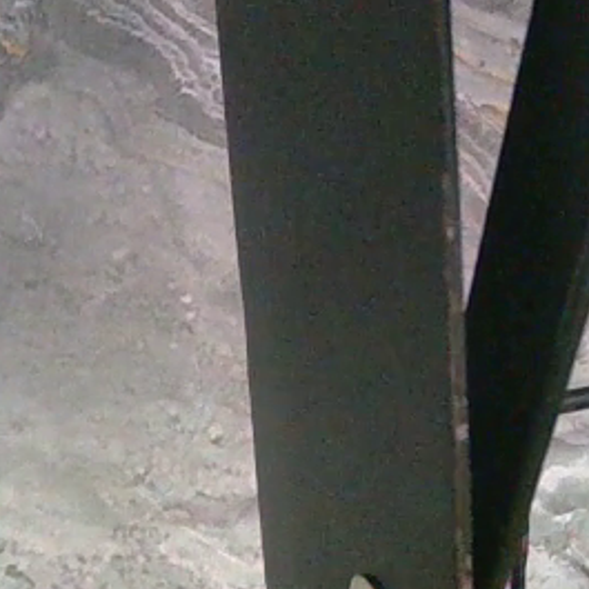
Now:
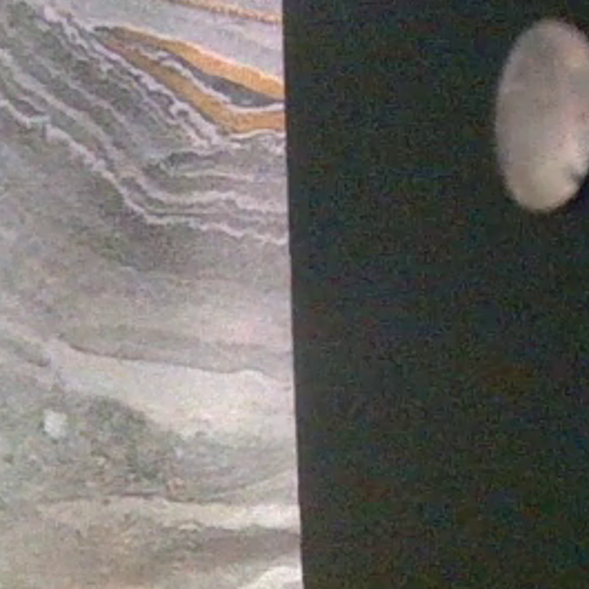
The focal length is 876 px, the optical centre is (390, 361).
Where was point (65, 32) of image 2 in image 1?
[468, 106]
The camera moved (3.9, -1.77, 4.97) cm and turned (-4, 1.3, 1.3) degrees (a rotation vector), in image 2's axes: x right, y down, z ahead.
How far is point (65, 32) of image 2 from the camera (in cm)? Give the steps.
In image 1: (468, 106)
Lens distortion: small
With the camera's turn undone = (468, 106) rotated by (4, -1.3, -1.3) degrees = (443, 37)
Disparity in x = 443 − 65 = 378 px
Pixels from centre = 443 − 390 = 53 px
Depth = (focal length × move right − pixels from centre × move ahead) / disparity = (876 × 3.9 − 53 × 4.97) / 378 = (3416.4 − 263.41) / 378 = 3152.99 / 378 = 8.3 cm
